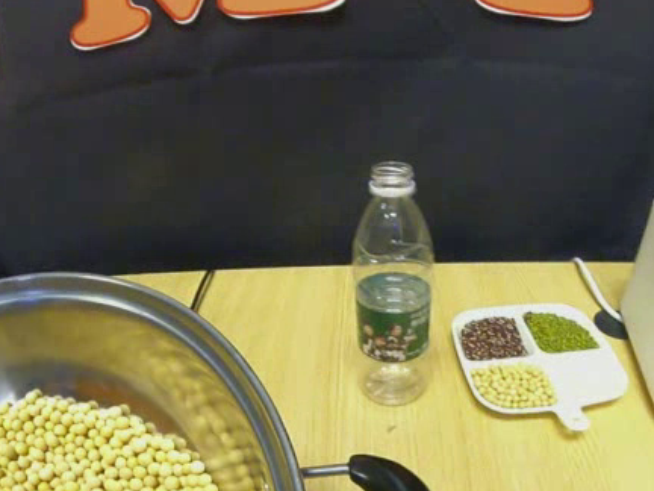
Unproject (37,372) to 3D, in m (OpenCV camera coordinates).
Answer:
(-0.154, 0.068, 0.215)

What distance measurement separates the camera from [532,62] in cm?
55.4

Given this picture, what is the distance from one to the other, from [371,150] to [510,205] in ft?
0.708

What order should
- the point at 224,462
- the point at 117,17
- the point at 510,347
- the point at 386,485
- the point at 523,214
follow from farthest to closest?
the point at 523,214, the point at 117,17, the point at 510,347, the point at 224,462, the point at 386,485

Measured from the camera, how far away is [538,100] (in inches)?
22.76

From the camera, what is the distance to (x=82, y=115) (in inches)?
23.31

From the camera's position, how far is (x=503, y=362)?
410 mm

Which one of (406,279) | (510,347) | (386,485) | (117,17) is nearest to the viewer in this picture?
(386,485)

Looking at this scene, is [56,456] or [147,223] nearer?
[56,456]

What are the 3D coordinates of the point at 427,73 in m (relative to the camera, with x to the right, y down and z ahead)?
(0.123, -0.252, 0.575)

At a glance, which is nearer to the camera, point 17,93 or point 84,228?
point 17,93

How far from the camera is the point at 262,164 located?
64.0 centimetres

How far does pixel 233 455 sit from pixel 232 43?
55.0cm

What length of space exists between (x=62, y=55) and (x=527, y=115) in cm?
62.4

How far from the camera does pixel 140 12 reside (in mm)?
521

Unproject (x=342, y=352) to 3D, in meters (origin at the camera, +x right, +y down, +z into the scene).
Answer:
(0.016, 0.122, 0.481)

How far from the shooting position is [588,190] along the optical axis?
63.1cm

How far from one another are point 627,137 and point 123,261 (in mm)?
777

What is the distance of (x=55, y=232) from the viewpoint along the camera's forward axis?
68.7 cm

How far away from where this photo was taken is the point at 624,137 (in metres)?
0.583

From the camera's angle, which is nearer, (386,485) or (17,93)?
(386,485)

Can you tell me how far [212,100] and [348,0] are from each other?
8.75 inches

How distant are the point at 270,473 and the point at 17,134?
702 mm
